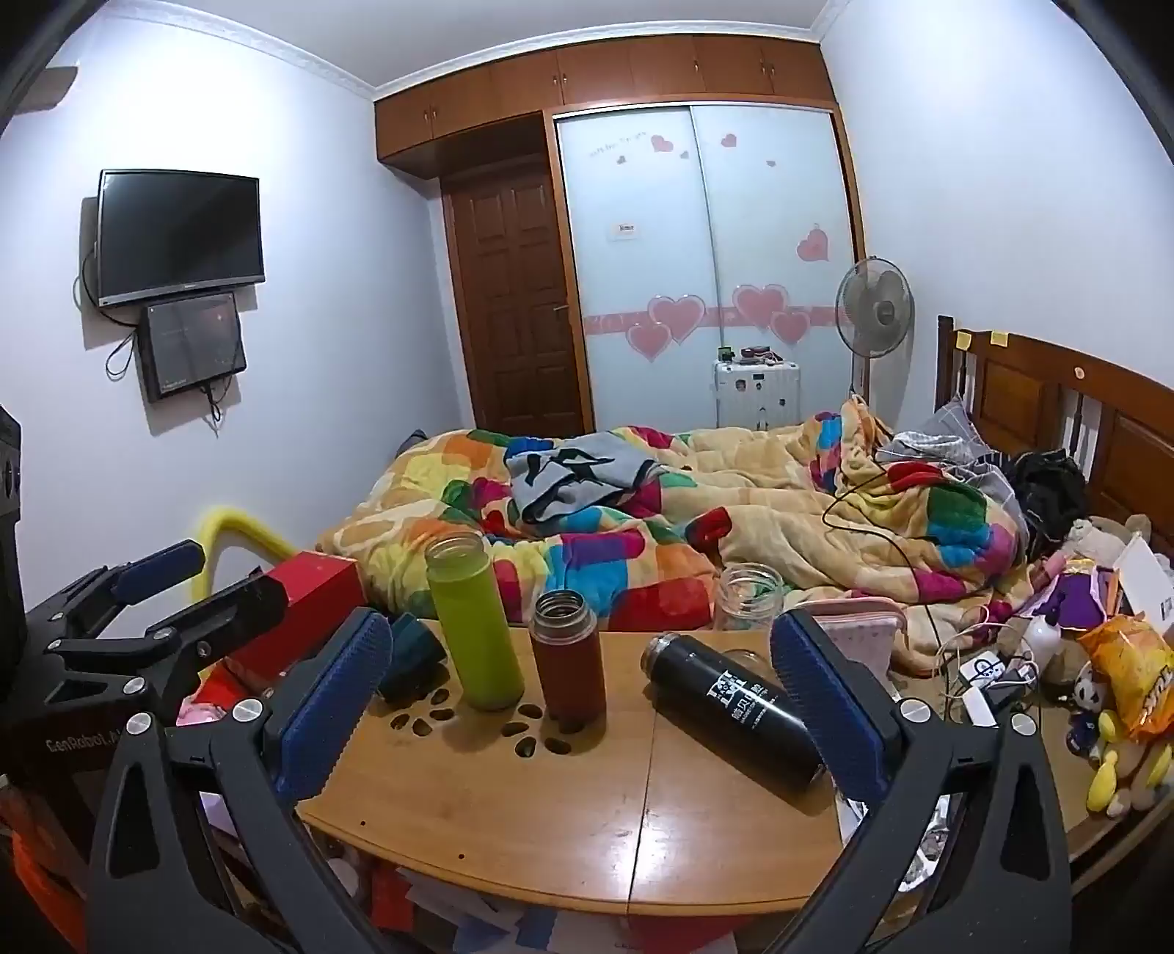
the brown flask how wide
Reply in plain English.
5.7 cm or so.

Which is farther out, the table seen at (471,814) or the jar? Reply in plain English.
The more distant is the jar.

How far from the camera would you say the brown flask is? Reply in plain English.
It's roughly 35.8 cm from the lens.

